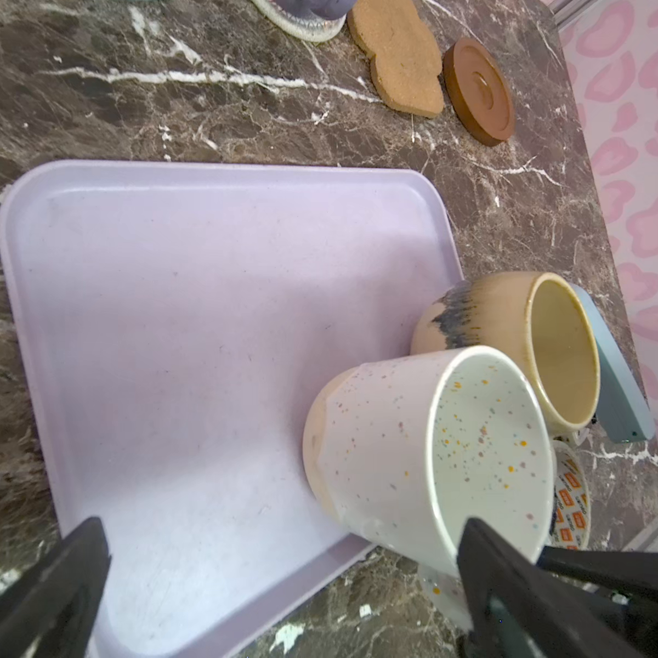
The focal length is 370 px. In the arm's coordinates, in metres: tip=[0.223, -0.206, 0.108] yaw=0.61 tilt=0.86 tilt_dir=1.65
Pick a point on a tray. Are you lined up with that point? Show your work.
Tray: at (193, 342)
Where the gripper would land if lowered straight down: (170, 489)
Error right in the image ≈ 0.006 m
Error up in the image ≈ 0.066 m
Image right, in the arm's axes = (cos(yaw), sin(yaw)) = (cos(0.61), sin(0.61)) = (0.820, 0.573)
Image up, in the arm's axes = (-sin(yaw), cos(yaw)) = (-0.573, 0.820)
Move = error right · image right + error up · image up = 0.006 · (0.820, 0.573) + 0.066 · (-0.573, 0.820) = (-0.033, 0.058) m
Target = tip + move = (0.223, -0.206) + (-0.033, 0.058) = (0.190, -0.148) m
Length of the move = √((-0.033)² + 0.058²) = 0.067 m
Lined up (within 0.02 m)? 0.067 ≥ 0.02, so no
